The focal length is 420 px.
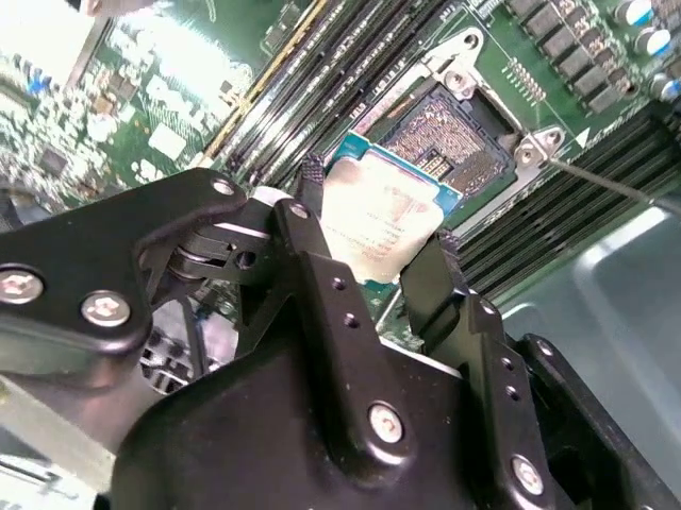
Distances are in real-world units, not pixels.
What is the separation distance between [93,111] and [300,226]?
0.439ft

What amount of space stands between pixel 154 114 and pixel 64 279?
0.14 metres

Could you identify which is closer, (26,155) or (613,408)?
(613,408)

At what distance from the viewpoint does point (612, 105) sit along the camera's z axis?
17.1cm

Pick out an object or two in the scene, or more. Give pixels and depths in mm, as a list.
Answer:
- cpu (388, 202): 140 mm

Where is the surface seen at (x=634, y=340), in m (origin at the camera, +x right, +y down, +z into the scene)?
(0.122, 0.036, 0.171)

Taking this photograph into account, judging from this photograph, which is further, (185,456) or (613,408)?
(613,408)

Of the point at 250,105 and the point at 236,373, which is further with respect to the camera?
the point at 250,105

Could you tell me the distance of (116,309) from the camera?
62 mm

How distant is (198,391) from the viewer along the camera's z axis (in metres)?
0.06

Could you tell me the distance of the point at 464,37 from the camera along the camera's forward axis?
0.16 metres

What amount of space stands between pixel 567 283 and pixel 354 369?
182mm

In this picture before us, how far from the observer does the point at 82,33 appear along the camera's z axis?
0.508 feet

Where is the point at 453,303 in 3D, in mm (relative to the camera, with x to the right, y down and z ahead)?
(34, 15, 125)

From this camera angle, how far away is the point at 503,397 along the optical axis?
81 millimetres

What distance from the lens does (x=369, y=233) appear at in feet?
0.48

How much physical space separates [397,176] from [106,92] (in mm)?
129

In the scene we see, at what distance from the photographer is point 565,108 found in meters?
0.17
